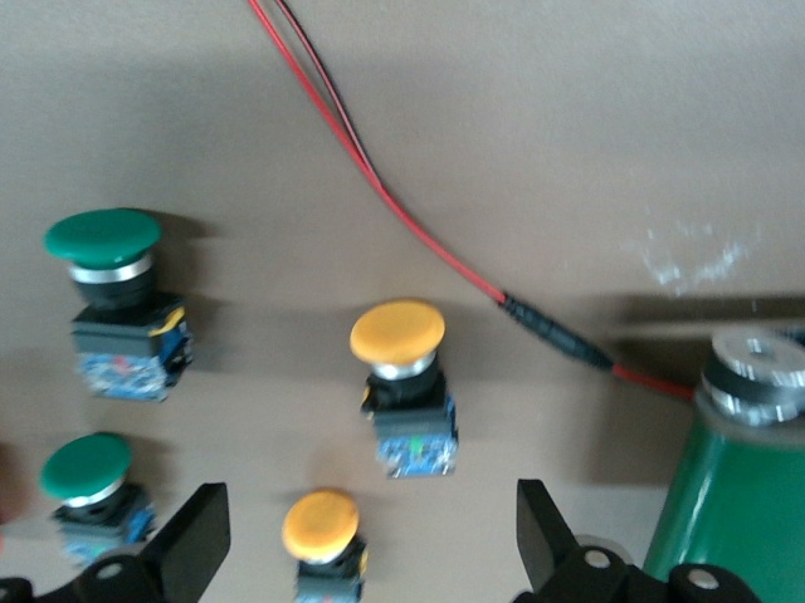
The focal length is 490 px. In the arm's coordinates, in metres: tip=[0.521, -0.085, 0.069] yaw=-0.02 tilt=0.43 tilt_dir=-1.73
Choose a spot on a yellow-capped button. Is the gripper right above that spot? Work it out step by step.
Yellow-capped button: at (398, 332)
Where the gripper would land: (388, 395)
Error right in the image ~ 0.004 m
Error up in the image ~ 0.029 m
Image right, in the arm's axes = (cos(yaw), sin(yaw)) = (cos(-0.02), sin(-0.02)) = (1.000, -0.020)
Image up, in the arm's axes = (-sin(yaw), cos(yaw)) = (0.020, 1.000)
Move = error right * image right + error up * image up = 0.004 * (1.000, -0.020) + 0.029 * (0.020, 1.000) = (0.005, 0.029) m
Target = tip + move = (0.521, -0.085) + (0.005, 0.029) = (0.526, -0.056) m
Length of the move = sqrt(0.005**2 + 0.029**2) = 0.029 m
Lined up (within 0.02 m)? 0.029 >= 0.02, so no
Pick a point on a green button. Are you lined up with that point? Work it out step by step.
Green button: at (102, 239)
Where the gripper would land: (388, 395)
Error right in the image ~ -0.105 m
Error up in the image ~ 0.070 m
Image right, in the arm's axes = (cos(yaw), sin(yaw)) = (cos(-0.02), sin(-0.02)) = (1.000, -0.020)
Image up, in the arm's axes = (-sin(yaw), cos(yaw)) = (0.020, 1.000)
Move = error right * image right + error up * image up = -0.105 * (1.000, -0.020) + 0.070 * (0.020, 1.000) = (-0.104, 0.072) m
Target = tip + move = (0.521, -0.085) + (-0.104, 0.072) = (0.417, -0.013) m
Length of the move = sqrt((-0.104)**2 + 0.072**2) = 0.126 m
Lined up (within 0.02 m)? 0.126 >= 0.02, so no
